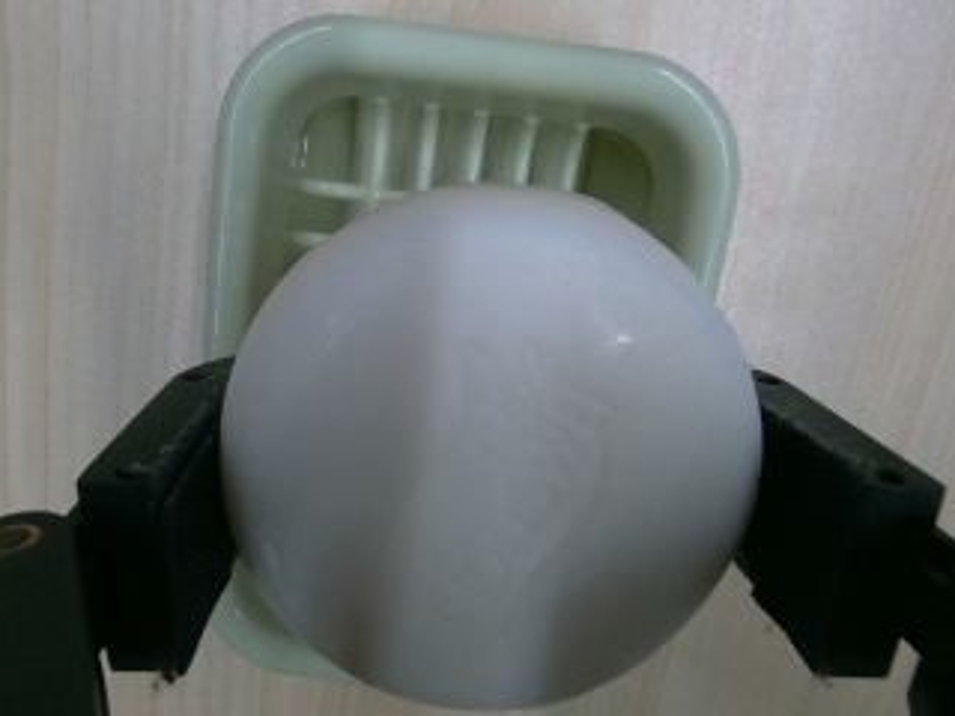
width of the white ball? Reply in plain English.
Answer:
That'd be about 6.2 cm.
